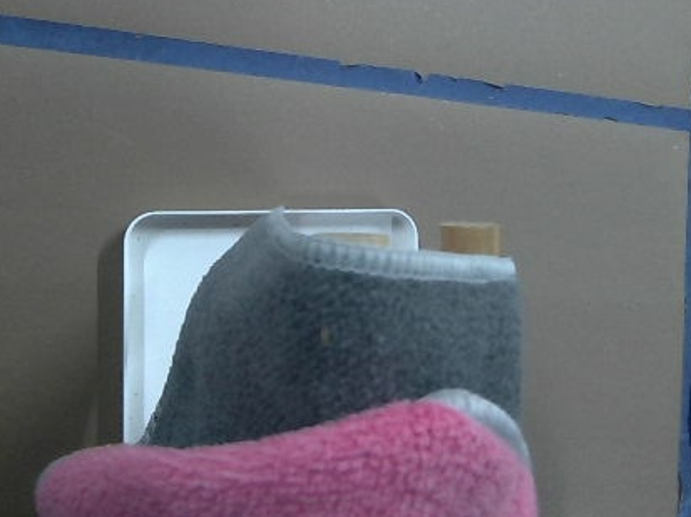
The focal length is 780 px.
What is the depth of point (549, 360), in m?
0.316
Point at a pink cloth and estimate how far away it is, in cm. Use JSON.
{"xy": [402, 484], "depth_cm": 14.6}
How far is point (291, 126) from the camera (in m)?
0.288
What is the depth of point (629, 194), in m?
0.331
